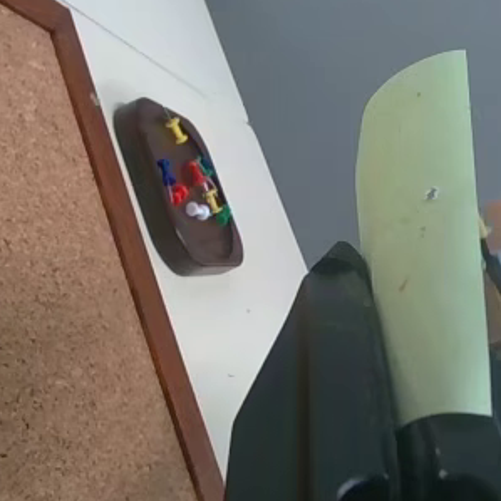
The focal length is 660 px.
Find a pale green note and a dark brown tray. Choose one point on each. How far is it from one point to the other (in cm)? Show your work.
Pale green note: at (416, 144), depth ≈ 8.3 cm
Dark brown tray: at (196, 247), depth ≈ 30.7 cm
Gap across the image ≈ 6.9 cm
Depth gap = 30.7 − 8.3 = 22.4 cm
Distance = √(gap across the image² + depth gap²) = √(6.9² + 22.4²) = 23.4 cm
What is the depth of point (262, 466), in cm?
6.2
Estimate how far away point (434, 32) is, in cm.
66.2
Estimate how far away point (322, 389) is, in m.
0.06
